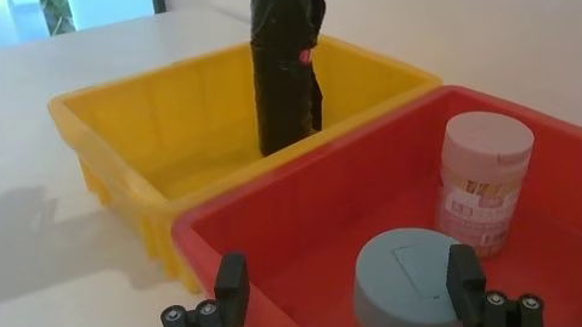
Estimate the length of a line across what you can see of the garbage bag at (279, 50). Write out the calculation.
True span ≈ 4.3 cm
Endpoints: (252, 50), (311, 50)
Span in pixels = 311 − 252 = 59 px
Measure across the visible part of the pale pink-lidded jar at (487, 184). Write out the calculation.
True span ≈ 4.6 cm
Endpoints: (441, 173), (520, 192)
Span in pixels = √((520 − 441)² + (192 − 173)²) = 81 px
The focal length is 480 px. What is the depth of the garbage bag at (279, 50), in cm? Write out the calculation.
Distance from the camera = focal length × true span / span in pixels = 480 × 4.3 / 59 = 35.0 cm
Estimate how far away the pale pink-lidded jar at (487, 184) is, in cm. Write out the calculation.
Distance from the camera = focal length × true span / span in pixels = 480 × 4.6 / 81 = 27.3 cm
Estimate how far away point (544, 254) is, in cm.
30.3
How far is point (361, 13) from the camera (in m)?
0.524
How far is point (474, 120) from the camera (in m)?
0.283
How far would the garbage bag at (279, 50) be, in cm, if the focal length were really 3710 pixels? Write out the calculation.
Distance from the camera = focal length × true span / span in pixels = 3710 × 4.3 / 59 = 270.4 cm
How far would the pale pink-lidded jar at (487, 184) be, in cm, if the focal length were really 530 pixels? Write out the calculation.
Distance from the camera = focal length × true span / span in pixels = 530 × 4.6 / 81 = 30.1 cm
